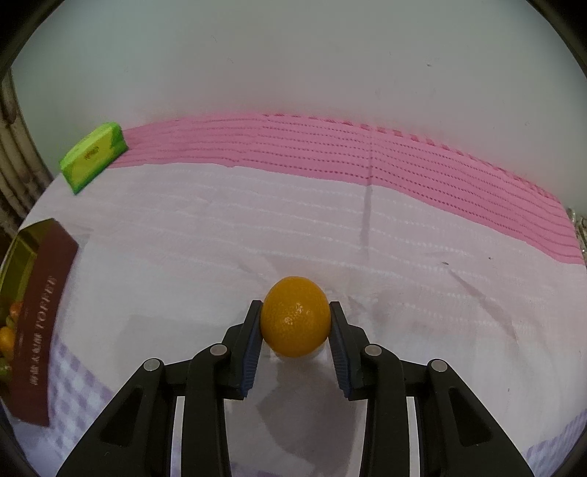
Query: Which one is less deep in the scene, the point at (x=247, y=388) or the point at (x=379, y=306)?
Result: the point at (x=247, y=388)
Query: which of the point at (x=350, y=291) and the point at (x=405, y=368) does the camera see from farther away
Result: the point at (x=350, y=291)
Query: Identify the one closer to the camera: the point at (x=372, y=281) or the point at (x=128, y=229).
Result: the point at (x=372, y=281)
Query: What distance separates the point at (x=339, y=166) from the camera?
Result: 0.227 m
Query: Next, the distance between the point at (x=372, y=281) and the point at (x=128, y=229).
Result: 0.231 m
